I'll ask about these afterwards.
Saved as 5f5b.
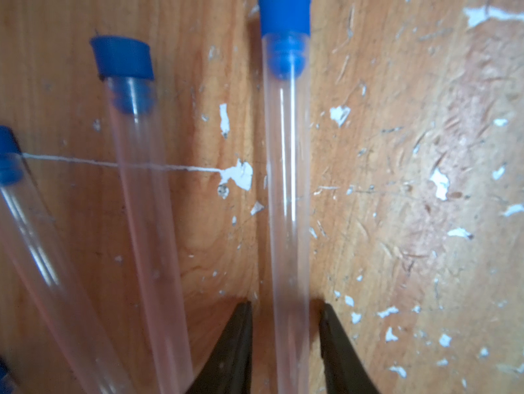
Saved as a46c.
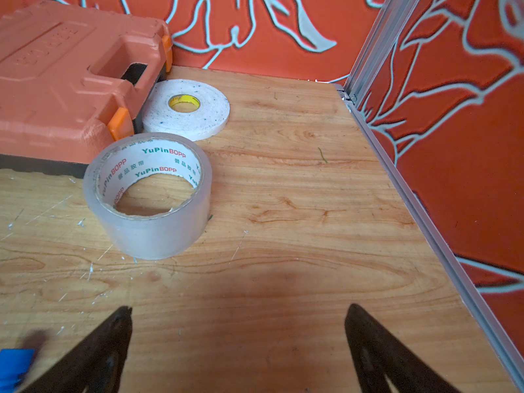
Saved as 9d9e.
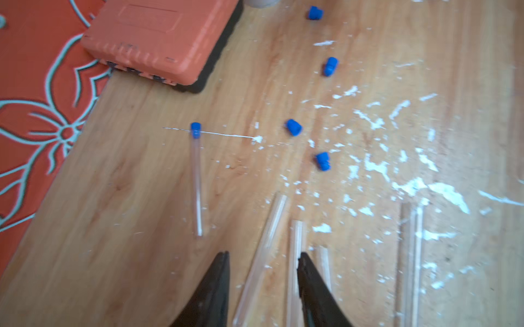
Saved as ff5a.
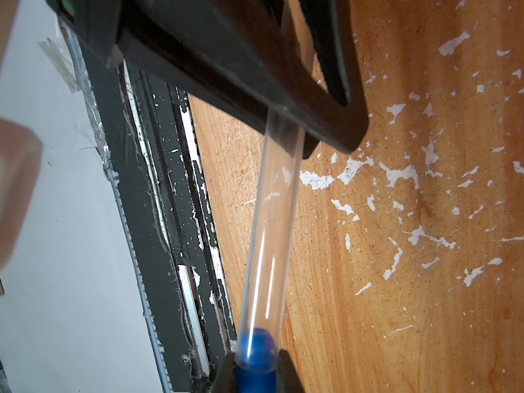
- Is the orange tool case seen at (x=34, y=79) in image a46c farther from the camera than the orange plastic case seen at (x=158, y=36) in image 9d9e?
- no
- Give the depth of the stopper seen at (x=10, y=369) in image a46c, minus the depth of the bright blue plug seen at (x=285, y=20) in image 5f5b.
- 5.3 cm
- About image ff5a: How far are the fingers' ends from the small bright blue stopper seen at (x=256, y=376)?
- 1.2 cm
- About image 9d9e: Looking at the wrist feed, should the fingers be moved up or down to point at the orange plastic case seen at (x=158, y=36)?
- up
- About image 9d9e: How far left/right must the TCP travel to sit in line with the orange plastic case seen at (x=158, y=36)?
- 17.1 cm left
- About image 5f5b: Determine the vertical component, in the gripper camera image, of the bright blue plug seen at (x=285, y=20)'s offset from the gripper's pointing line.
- 10.1 cm up
